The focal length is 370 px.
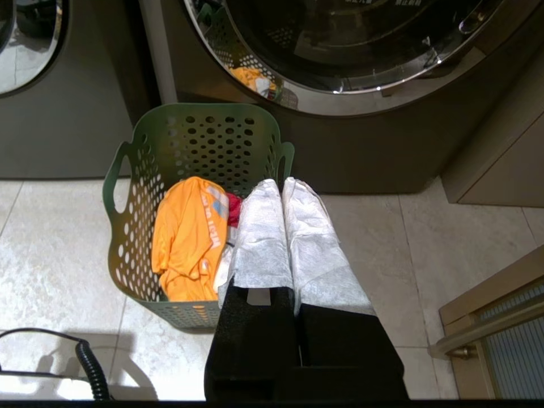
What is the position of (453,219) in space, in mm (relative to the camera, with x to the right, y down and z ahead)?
(443, 37, 929)

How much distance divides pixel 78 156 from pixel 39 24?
0.328 meters

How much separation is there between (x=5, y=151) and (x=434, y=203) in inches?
40.39

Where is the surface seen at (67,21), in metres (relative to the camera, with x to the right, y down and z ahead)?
(-0.324, -0.290, 0.560)

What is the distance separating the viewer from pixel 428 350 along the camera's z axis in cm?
76.5

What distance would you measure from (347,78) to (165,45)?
0.311 m

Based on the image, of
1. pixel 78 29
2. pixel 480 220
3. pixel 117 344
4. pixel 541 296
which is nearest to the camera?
pixel 541 296

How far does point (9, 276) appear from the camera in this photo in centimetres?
76.2

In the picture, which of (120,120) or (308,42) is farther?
(120,120)

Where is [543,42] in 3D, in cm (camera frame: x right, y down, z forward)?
(45.7, -27.2, 64.5)

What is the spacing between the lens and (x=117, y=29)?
59.7 cm

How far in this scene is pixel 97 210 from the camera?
0.865 meters

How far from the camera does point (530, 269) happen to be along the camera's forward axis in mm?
559

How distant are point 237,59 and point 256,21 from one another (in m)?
0.069

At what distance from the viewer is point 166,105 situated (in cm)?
65.8

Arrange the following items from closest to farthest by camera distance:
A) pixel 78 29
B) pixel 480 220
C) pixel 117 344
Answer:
pixel 78 29
pixel 117 344
pixel 480 220

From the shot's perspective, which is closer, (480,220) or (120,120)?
(120,120)

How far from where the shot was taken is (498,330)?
1.750ft

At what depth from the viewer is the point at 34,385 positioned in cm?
45.7

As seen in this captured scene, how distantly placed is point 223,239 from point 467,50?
1.740ft

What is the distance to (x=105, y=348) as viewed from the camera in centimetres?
70.7

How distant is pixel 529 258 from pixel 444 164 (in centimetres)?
34.9

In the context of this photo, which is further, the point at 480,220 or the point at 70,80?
the point at 480,220
